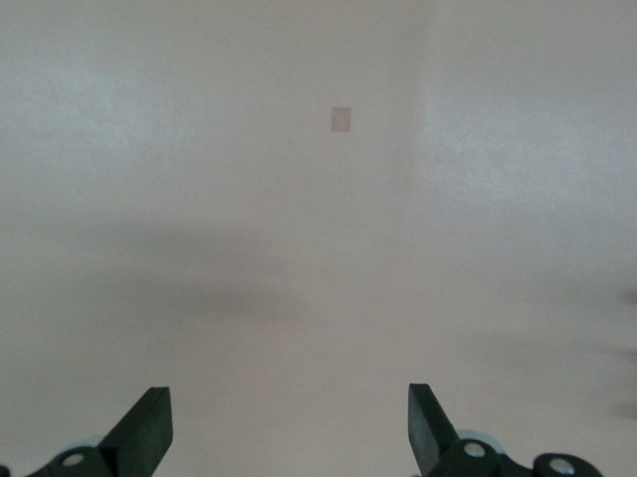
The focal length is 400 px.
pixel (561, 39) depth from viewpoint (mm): 470
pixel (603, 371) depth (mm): 514
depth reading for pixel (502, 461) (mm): 100
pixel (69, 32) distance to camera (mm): 499
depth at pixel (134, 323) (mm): 540
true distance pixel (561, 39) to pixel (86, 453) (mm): 582
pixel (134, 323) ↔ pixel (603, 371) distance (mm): 622
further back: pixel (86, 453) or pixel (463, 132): pixel (463, 132)
